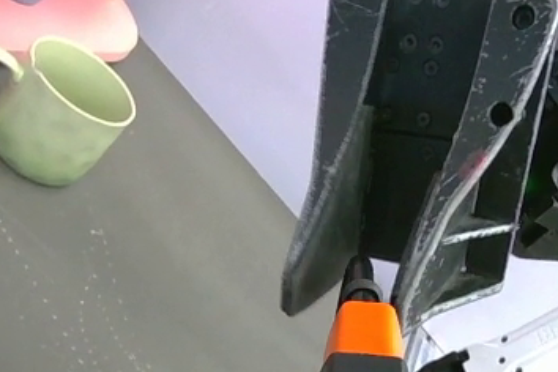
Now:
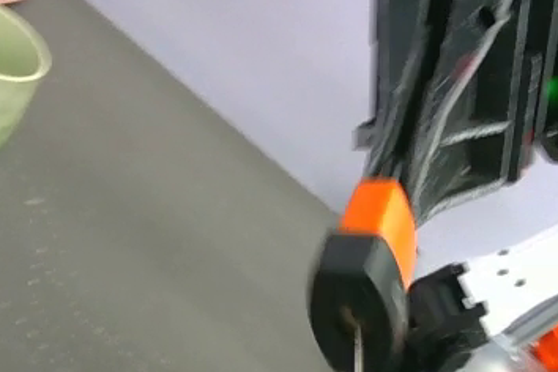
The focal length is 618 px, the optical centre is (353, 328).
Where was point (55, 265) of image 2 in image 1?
[105, 291]
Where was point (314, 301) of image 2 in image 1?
moved
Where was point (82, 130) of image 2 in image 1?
[148, 177]
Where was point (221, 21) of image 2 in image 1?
[285, 105]
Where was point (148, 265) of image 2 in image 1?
[186, 306]
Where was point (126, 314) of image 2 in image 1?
[160, 346]
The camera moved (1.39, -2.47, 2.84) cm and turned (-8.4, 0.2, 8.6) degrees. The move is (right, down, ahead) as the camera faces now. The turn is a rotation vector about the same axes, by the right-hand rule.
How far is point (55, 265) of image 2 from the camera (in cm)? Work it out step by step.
Same point in image 1: (105, 291)
Lens distortion: small
With the camera's turn undone = (105, 291) rotated by (8.4, -0.2, -8.6) degrees = (89, 238)
Disparity in x = 89 - 55 = 34 px
Pixels from centre = 89 - 353 = -264 px
Depth = (focal length * move right - pixels from centre * move ahead) / disparity = (618 * 1.39 - (-264) * 2.84) / 34 = (859.02 - (-749.76)) / 34 = 1608.78 / 34 = 47.3 cm
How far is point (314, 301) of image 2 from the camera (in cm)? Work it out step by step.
Same point in image 1: it moved, so can't triangulate
Depth by eye ≈ 16.2 cm
